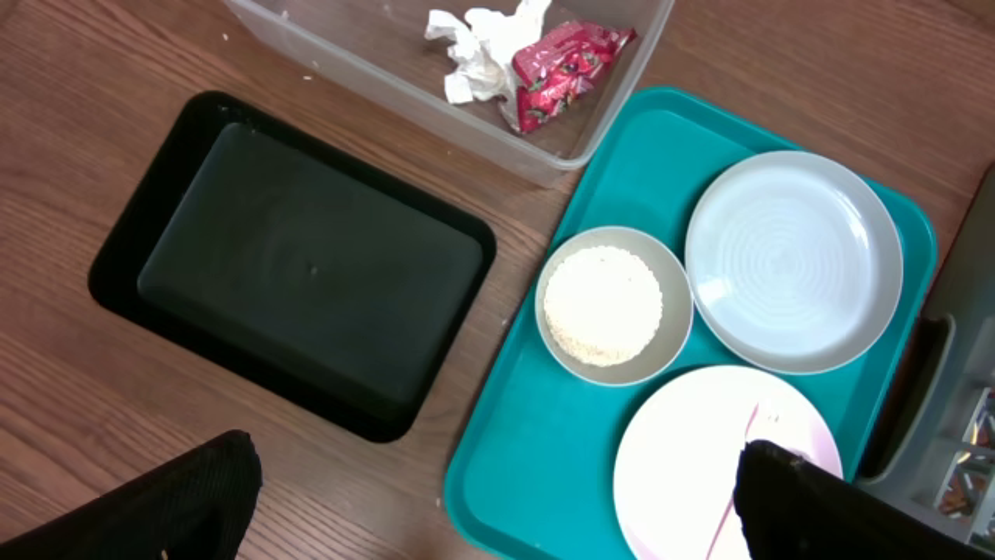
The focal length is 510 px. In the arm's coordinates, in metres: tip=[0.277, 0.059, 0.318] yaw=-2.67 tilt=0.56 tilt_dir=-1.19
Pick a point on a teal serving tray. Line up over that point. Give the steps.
Teal serving tray: pixel (530, 506)
Spot straight below the gripper: (473, 361)
Gap right in the picture ~ 0.049 m
Gap up in the picture ~ -0.117 m
Picture right, in the arm's axes = (cos(yaw), sin(yaw)) = (cos(-2.67), sin(-2.67)) = (-0.891, -0.454)
Picture up, in the arm's axes = (-sin(yaw), cos(yaw)) = (0.454, -0.891)
Move = gap right * picture right + gap up * picture up = 0.049 * (-0.891, -0.454) + (-0.117) * (0.454, -0.891) = (-0.097, 0.082) m
Goal = tip + move = (0.277, 0.059) + (-0.097, 0.082) = (0.180, 0.141) m
Length of the move = sqrt((-0.097)**2 + 0.082**2) = 0.127 m
Lined up before the move (within 0.02 m)? 0.127 >= 0.02, so no
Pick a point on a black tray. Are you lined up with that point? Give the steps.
Black tray: pixel (285, 259)
Spot straight below the gripper: (473, 361)
Gap right in the picture ~ -0.157 m
Gap up in the picture ~ 0.082 m
Picture right, in the arm's axes = (cos(yaw), sin(yaw)) = (cos(-2.67), sin(-2.67)) = (-0.891, -0.454)
Picture up, in the arm's axes = (-sin(yaw), cos(yaw)) = (0.454, -0.891)
Move = gap right * picture right + gap up * picture up = -0.157 * (-0.891, -0.454) + 0.082 * (0.454, -0.891) = (0.177, -0.002) m
Goal = tip + move = (0.277, 0.059) + (0.177, -0.002) = (0.454, 0.057) m
Length of the move = sqrt(0.177**2 + (-0.002)**2) = 0.177 m
Lined up (within 0.02 m)? 0.177 >= 0.02, so no
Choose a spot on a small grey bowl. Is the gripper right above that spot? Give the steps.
Small grey bowl: pixel (627, 374)
Spot straight below the gripper: (473, 361)
Gap right in the picture ~ 0.121 m
Gap up in the picture ~ -0.008 m
Picture right, in the arm's axes = (cos(yaw), sin(yaw)) = (cos(-2.67), sin(-2.67)) = (-0.891, -0.454)
Picture up, in the arm's axes = (-sin(yaw), cos(yaw)) = (0.454, -0.891)
Move = gap right * picture right + gap up * picture up = 0.121 * (-0.891, -0.454) + (-0.008) * (0.454, -0.891) = (-0.111, -0.048) m
Goal = tip + move = (0.277, 0.059) + (-0.111, -0.048) = (0.166, 0.011) m
Length of the move = sqrt((-0.111)**2 + (-0.048)**2) = 0.121 m
Lined up (within 0.02 m)? 0.121 >= 0.02, so no
